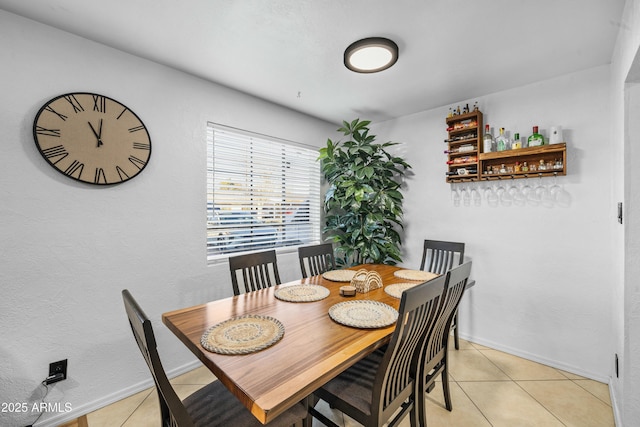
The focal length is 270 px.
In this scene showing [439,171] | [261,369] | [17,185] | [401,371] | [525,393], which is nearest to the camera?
[261,369]

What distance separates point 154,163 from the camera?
2.14 metres

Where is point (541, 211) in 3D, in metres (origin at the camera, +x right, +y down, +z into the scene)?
(1.96, -0.02, 2.44)

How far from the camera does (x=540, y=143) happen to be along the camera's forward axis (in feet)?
7.67

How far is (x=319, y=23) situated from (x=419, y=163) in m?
2.00

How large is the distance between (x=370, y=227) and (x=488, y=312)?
1.43 meters

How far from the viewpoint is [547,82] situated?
240 cm

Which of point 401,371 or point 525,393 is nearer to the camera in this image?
point 401,371

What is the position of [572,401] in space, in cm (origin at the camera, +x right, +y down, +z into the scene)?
(179, 133, 194)

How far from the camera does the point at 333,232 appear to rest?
375 centimetres

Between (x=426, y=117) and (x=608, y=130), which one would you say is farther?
(x=426, y=117)

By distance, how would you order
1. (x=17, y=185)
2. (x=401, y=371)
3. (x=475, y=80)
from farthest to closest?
(x=475, y=80) > (x=17, y=185) > (x=401, y=371)

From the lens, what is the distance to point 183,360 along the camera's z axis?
2.31 meters

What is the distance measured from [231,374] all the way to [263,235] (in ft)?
6.62

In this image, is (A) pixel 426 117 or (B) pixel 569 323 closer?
(B) pixel 569 323

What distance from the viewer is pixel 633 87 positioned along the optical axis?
1.48 metres

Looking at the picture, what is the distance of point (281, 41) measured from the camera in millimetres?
1861

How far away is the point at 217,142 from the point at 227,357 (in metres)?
2.01

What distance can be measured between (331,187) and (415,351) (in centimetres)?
221

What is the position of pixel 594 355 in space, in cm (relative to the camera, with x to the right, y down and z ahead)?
(220, 114, 221)

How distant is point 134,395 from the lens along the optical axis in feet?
6.59

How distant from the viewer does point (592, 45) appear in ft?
6.26

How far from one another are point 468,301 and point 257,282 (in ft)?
7.14
